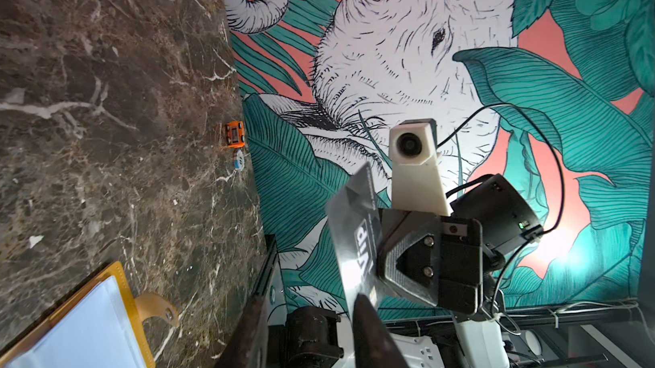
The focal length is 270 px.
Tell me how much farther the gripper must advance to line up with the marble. Around 151 millimeters
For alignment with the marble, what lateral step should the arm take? Left: 173 millimeters
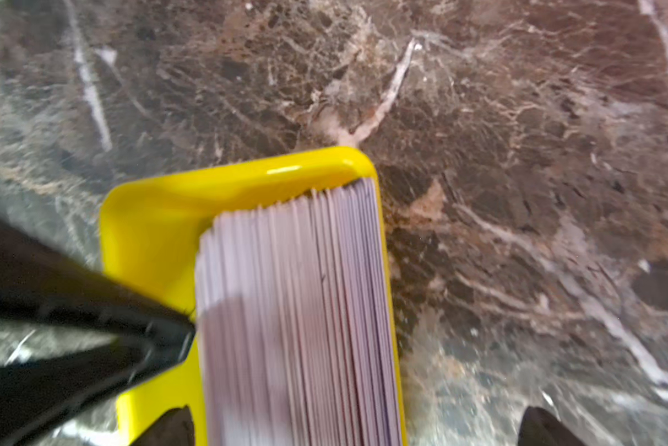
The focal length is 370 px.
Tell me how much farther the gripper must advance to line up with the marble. Around 71 millimeters
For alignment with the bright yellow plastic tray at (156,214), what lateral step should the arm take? Left: 69 millimeters
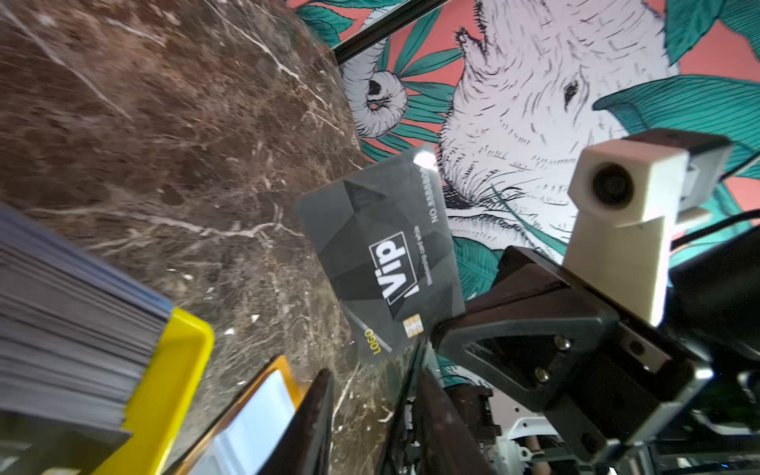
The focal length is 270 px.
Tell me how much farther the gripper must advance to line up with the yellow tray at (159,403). Around 32 millimeters
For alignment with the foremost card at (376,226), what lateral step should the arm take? Right: 3 millimeters
